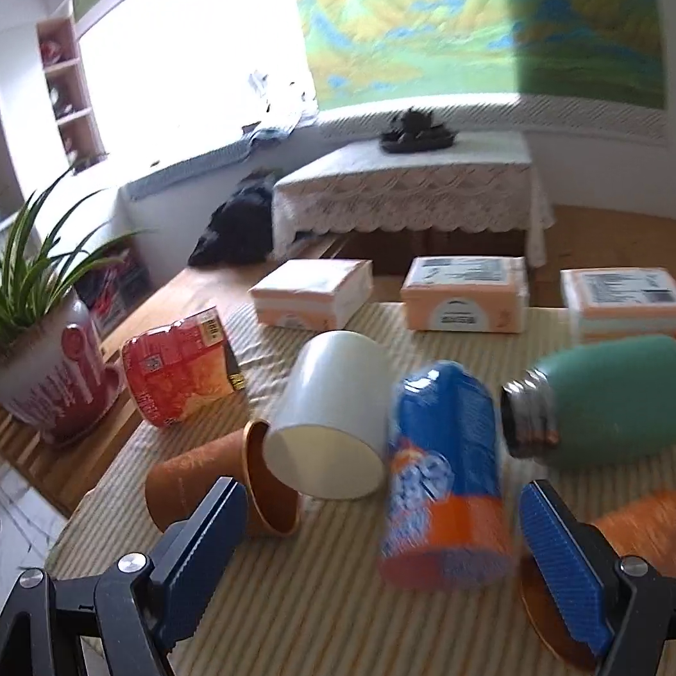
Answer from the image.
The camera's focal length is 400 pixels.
Input: If a robot asked for the rightmost of the green flask and the white cup picked the green flask, did it make a mistake? Answer in JSON.
Output: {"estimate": "no"}
Input: If I put my fingers on the right side of the green flask, from the camera's view, are they between the green flask and the white cup? Answer in JSON.
Output: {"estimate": "no"}
